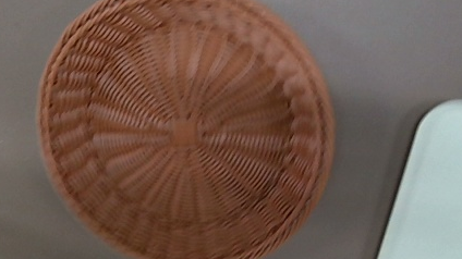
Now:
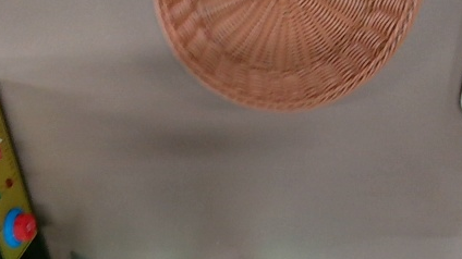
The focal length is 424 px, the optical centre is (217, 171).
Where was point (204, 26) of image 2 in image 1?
[97, 158]
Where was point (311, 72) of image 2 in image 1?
[203, 231]
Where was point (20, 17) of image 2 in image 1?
out of view
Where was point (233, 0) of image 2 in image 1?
[132, 139]
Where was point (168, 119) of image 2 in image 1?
[51, 237]
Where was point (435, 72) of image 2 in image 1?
out of view
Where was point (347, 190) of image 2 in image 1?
out of view
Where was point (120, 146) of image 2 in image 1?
out of view
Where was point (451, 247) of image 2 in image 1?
out of view
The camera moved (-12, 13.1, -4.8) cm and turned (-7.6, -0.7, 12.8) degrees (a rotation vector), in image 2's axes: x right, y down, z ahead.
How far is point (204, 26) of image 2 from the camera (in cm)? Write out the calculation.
Match in image 1: (97, 158)
Lens distortion: small
With the camera's turn undone = (97, 158) rotated by (7.6, 0.7, -12.8) degrees = (95, 128)
Shift in x = 95 - 204 = -109 px
Pixels from centre = 95 - 217 = -122 px
Depth = (focal length * move right - pixels from centre * move ahead) / shift = (424 * (-12) - (-122) * (-4.8)) / (-109) = (-5088 - 585.6) / (-109) = -5673.6 / (-109) = 52.1 cm
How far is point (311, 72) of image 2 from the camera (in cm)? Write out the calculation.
Match in image 1: (203, 231)
Lens distortion: small
With the camera's turn undone = (203, 231) rotated by (7.6, 0.7, -12.8) degrees = (216, 176)
Shift in y = 176 - 72 = 104 px
Pixels from centre = 176 - 171 = 5 px
Depth = (focal length * move down - pixels from centre * move ahead) / shift = (424 * 13.1 - 5 * (-4.8)) / 104 = (5554.4 - (-24)) / 104 = 5578.4 / 104 = 53.6 cm
